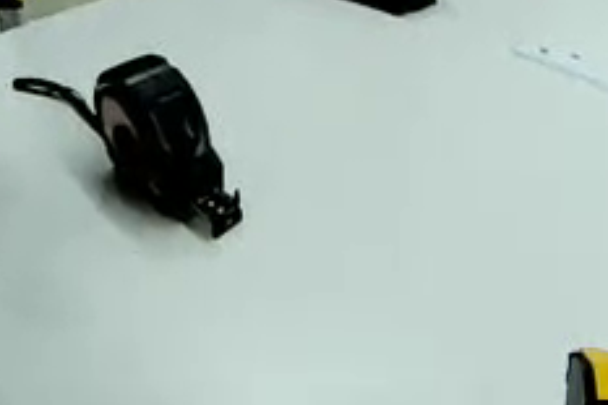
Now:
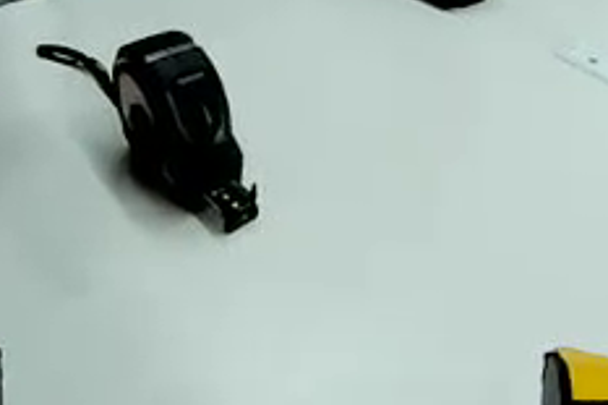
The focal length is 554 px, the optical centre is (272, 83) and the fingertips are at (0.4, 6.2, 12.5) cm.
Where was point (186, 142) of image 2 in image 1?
[169, 156]
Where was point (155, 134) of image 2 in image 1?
[140, 151]
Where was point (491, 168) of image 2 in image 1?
[457, 160]
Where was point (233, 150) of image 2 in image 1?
[214, 161]
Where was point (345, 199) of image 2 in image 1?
[321, 200]
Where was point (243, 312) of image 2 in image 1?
[238, 309]
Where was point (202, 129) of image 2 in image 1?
[184, 143]
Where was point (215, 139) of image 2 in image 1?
[196, 152]
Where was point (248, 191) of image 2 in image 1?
[231, 197]
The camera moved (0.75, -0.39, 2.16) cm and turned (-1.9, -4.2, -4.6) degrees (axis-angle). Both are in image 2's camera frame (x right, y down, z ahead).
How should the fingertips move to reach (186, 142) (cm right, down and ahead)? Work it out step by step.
Match in image 1: (169, 156)
Lens distortion: too large to triangulate
Depth ≈ 28.8 cm
Right of the camera = (x − centre x) × depth / focal length = (186 − 272) × 28.8 / 554 = -4.5 cm
Down from the camera = (y − centre y) × depth / focal length = (142 − 83) × 28.8 / 554 = 3.1 cm
From the fingertips = (right, down, depth) − fingertips = (-4.5, 3.1, 28.8) − (0.4, 6.2, 12.5) = (-4.9, -3.1, 16.3) cm
Would closing now pinch that exact spot? no
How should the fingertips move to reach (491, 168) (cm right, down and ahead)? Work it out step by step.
Match in image 1: (457, 160)
Lens distortion: too large to triangulate
Depth ≈ 33.3 cm
Right of the camera ≈ 14.0 cm
Down from the camera ≈ 5.5 cm
From the fingertips = (right, down, depth) − fingertips = (14.0, 5.5, 33.3) − (0.4, 6.2, 12.5) = (13.6, -0.7, 20.8) cm
Would closing now pinch that exact spot? no
